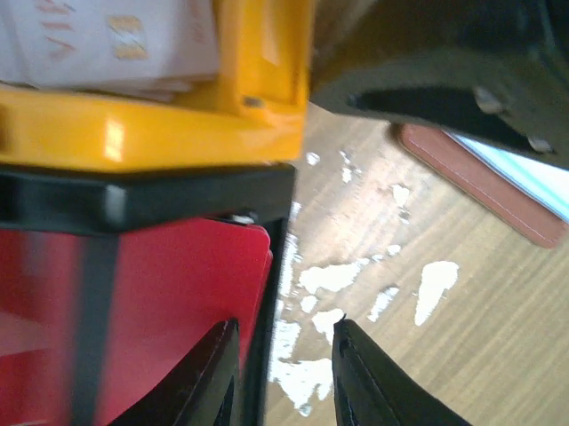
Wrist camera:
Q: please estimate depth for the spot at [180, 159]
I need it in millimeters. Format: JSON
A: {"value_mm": 62}
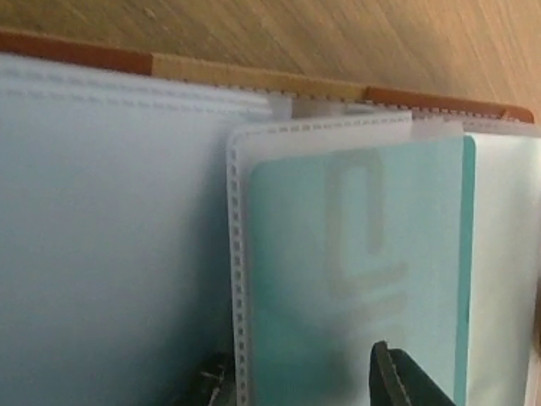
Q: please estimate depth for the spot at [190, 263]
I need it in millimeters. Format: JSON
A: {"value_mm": 83}
